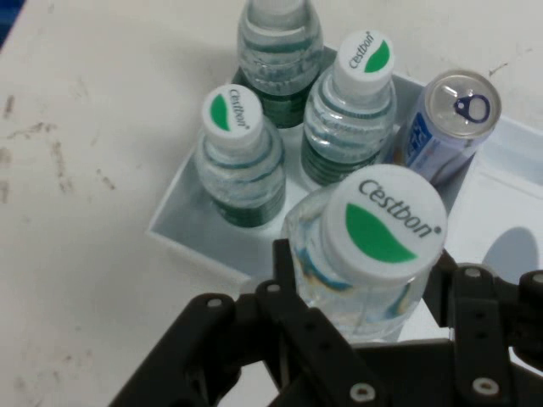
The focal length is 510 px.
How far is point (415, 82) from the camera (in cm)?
38.7
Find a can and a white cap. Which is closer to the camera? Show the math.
Can: at (455, 116), depth ≈ 32.5 cm
White cap: at (365, 59), depth ≈ 27.0 cm
Depths: 27.0 < 32.5
Closer to the camera: white cap
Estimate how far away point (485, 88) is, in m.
0.33
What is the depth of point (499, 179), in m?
0.37
